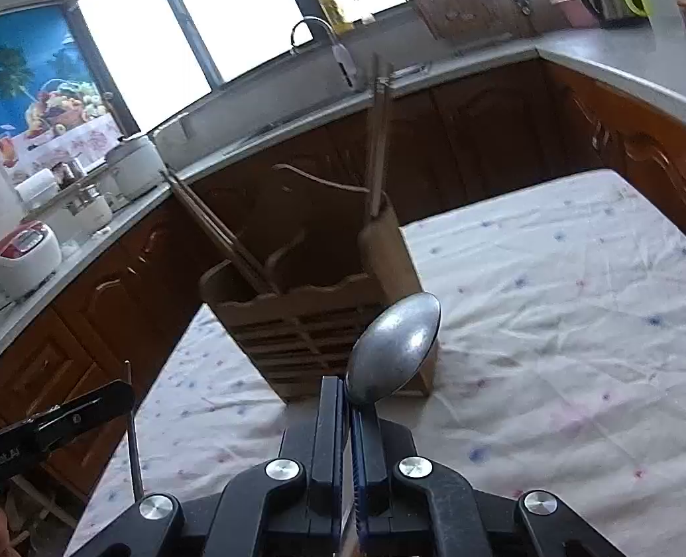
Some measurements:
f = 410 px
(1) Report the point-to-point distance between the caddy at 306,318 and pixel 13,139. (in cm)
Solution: 190.1
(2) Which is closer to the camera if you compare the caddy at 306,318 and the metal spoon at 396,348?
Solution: metal spoon
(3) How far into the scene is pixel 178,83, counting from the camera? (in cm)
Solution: 178.3
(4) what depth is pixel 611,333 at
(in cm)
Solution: 24.0
